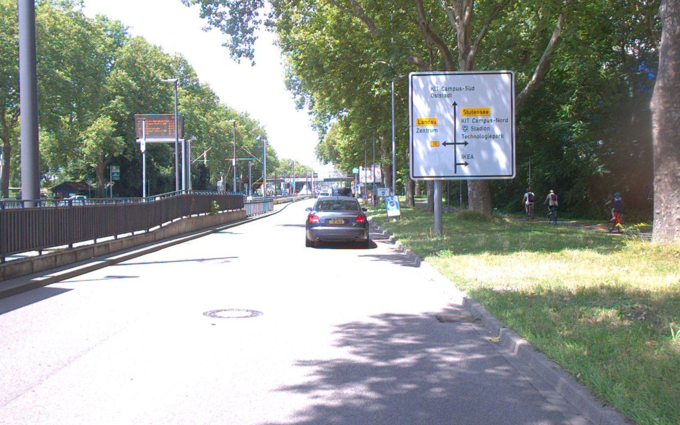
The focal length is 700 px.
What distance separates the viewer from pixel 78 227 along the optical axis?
14571 mm

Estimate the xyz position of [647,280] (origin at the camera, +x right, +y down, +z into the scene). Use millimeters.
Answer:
(4515, 951, 10250)

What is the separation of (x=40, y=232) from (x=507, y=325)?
28.7 feet

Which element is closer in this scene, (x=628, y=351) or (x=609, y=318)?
(x=628, y=351)

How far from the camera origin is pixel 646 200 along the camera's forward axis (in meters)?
50.8

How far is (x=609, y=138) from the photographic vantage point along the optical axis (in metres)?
42.9

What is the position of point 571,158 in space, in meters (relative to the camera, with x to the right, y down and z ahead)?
(14.23, -3.16, 42.67)

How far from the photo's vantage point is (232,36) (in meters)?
30.0

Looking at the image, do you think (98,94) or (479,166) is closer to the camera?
(479,166)

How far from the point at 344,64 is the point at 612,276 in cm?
2682

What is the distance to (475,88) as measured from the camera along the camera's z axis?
71.3 ft

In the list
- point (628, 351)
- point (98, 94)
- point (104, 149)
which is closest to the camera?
point (628, 351)

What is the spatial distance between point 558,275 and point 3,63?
5104 centimetres

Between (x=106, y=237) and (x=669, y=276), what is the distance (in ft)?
38.7

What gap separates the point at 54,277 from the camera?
11.9 meters

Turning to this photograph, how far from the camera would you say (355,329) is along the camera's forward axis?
321 inches

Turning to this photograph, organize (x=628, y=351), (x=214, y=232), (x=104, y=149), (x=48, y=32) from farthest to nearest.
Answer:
(x=104, y=149)
(x=48, y=32)
(x=214, y=232)
(x=628, y=351)

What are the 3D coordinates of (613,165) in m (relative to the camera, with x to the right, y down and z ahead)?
(17.01, -2.80, 43.13)

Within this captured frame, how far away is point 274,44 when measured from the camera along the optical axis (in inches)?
1805

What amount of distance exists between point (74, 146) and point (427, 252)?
71005mm

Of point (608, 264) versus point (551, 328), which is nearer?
point (551, 328)

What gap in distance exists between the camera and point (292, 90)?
7547cm

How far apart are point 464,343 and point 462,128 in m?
15.1
